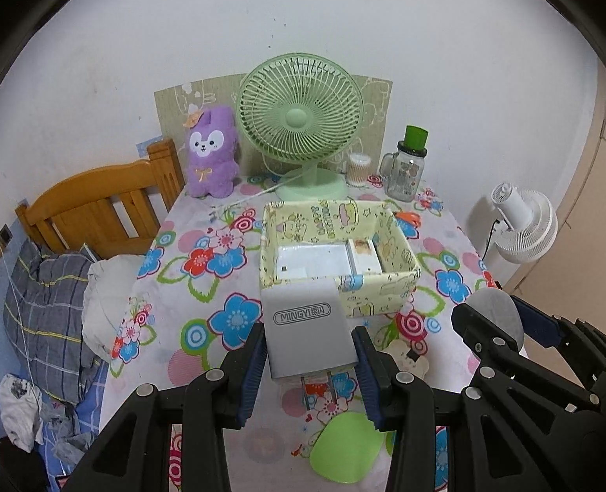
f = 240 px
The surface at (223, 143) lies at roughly 49.7 centimetres from the camera.
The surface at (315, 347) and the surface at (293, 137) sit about 36.1 centimetres from each other.
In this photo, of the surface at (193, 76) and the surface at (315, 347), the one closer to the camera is the surface at (315, 347).
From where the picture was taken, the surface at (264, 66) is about 30.1 centimetres away.
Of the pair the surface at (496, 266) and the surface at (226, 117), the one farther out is the surface at (496, 266).
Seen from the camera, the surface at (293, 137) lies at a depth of 37.7 centimetres.
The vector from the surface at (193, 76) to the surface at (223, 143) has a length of 20.7 centimetres.
